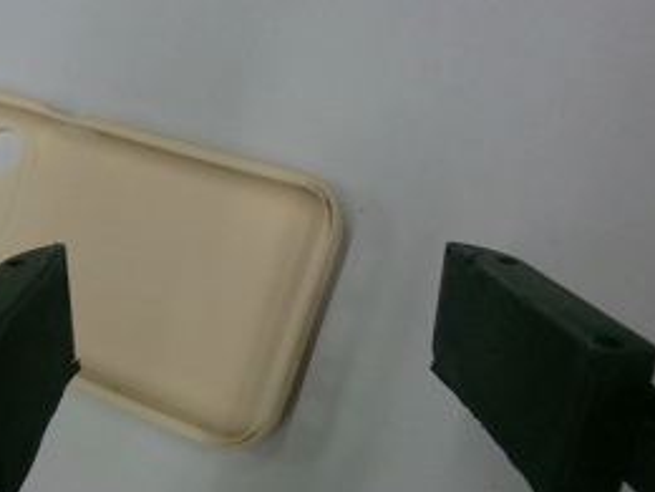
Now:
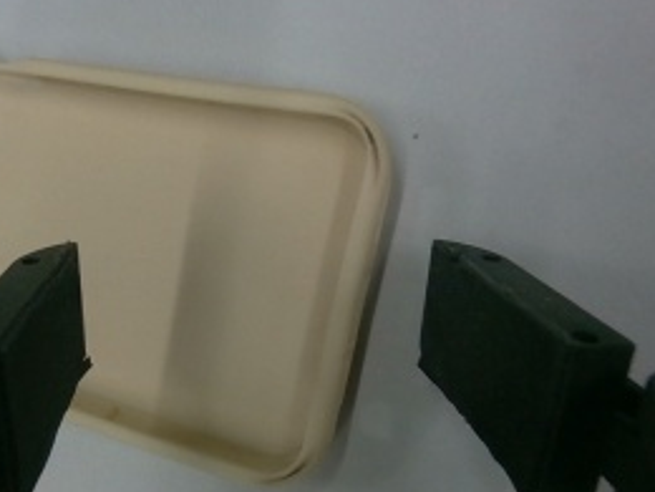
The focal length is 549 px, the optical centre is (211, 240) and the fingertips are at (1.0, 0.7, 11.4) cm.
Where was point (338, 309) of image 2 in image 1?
[293, 324]
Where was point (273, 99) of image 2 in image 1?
[264, 170]
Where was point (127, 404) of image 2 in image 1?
[123, 383]
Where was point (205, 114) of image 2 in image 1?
[213, 175]
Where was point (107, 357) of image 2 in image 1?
[106, 342]
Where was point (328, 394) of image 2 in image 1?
[277, 387]
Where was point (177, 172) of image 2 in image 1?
[186, 214]
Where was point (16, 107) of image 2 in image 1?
[75, 151]
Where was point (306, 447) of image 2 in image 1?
[256, 423]
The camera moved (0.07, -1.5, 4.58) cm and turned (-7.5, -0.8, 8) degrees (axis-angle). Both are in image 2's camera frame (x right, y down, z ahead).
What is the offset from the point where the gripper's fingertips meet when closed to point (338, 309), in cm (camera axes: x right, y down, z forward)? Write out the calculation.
In image 1: (293, 324)
Lens distortion: small
Without the rotation = (293, 324) rotated by (7.5, 0.8, -8) degrees = (306, 239)
Parallax in y = 239 - 309 = -70 px
Pixels from centre = 239 - 240 = -1 px
Depth = (focal length * move down - pixels from centre * move ahead) / parallax = (549 * (-1.5) - (-1) * 4.58) / (-70) = (-823.5 - (-4.58)) / (-70) = -818.92 / (-70) = 11.7 cm
Right of the camera = (x - centre x) * depth / focal length = (338 - 211) * 11.7 / 549 = 2.7 cm
Down from the camera = (y - centre y) * depth / focal length = (309 - 240) * 11.7 / 549 = 1.5 cm
Offset = (right, down, depth) - fingertips = (2.7, 1.5, 11.7) - (1.0, 0.7, 11.4) = (1.7, 0.8, 0.3) cm
Between the fingers? yes
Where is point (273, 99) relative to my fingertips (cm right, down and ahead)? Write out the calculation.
In image 1: (264, 170)
Lens distortion: small
Without the rotation = (264, 170) rotated by (7.5, 0.8, -8) degrees = (258, 88)
Parallax in x = 258 - 273 = -15 px
Pixels from centre = 258 - 211 = 47 px
Depth = (focal length * move right - pixels from centre * move ahead) / parallax = (549 * 0.07 - 47 * 4.58) / (-15) = (38.43 - 215.26) / (-15) = -176.83 / (-15) = 11.8 cm
Right of the camera = (x - centre x) * depth / focal length = (273 - 211) * 11.8 / 549 = 1.3 cm
Down from the camera = (y - centre y) * depth / focal length = (99 - 240) * 11.8 / 549 = -3.0 cm
Offset = (right, down, depth) - fingertips = (1.3, -3.0, 11.8) - (1.0, 0.7, 11.4) = (0.3, -3.7, 0.4) cm
Between the fingers? no
